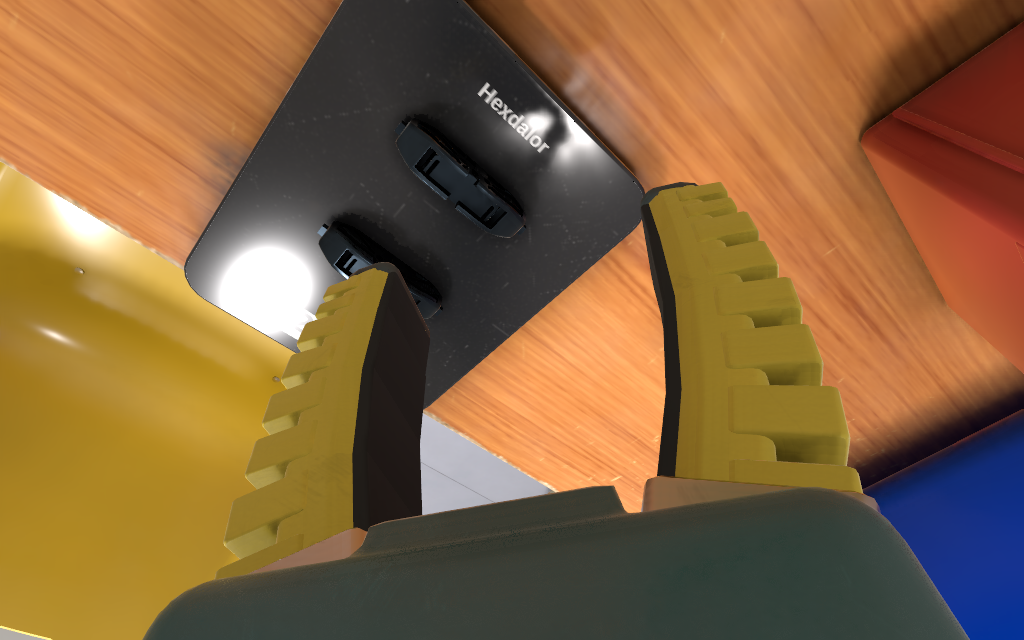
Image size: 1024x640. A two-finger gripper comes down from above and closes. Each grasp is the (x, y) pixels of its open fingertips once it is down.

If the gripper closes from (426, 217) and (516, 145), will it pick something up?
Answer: Yes

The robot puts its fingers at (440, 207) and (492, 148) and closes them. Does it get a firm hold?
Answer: Yes

